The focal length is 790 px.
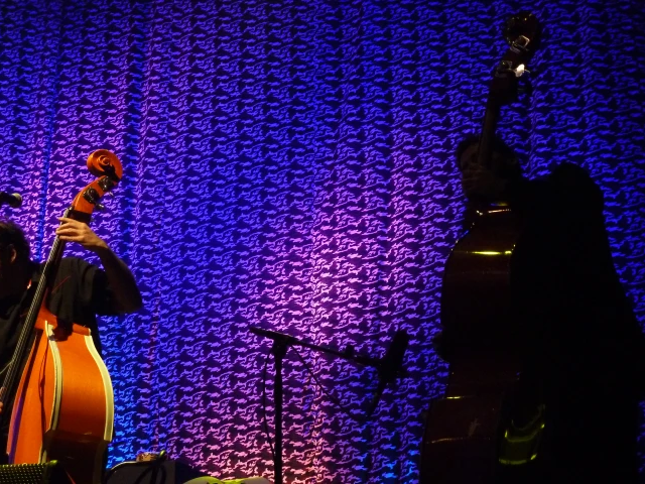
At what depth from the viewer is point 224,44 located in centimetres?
434

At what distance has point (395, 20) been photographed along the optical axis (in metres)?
4.03

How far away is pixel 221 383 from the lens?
3900 millimetres

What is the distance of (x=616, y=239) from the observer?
3406 mm

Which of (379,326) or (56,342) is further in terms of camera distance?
(379,326)

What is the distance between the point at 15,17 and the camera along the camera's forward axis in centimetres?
459

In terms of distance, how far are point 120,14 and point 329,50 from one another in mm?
1290

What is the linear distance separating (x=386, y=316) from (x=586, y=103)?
1.30 meters

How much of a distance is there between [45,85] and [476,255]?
10.1 ft

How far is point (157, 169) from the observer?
4.21m

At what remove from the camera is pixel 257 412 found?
3839 millimetres

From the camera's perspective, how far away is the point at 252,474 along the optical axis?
3.79 metres

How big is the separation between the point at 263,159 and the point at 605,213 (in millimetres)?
1683

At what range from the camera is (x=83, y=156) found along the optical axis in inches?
170

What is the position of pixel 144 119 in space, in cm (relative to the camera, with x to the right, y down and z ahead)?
(-97, -67, 430)

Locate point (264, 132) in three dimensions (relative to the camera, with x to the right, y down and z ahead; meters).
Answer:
(-0.30, -0.57, 4.14)

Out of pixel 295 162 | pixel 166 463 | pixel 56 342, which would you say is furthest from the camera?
pixel 295 162

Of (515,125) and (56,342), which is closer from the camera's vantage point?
(56,342)

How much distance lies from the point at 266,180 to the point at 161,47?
1036 mm

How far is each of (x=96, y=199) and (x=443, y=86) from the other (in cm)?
179

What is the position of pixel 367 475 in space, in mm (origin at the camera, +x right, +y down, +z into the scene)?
(201, 1051, 3583)

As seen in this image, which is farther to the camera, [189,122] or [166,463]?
[189,122]

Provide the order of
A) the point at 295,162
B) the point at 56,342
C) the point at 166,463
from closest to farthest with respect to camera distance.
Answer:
the point at 56,342, the point at 166,463, the point at 295,162
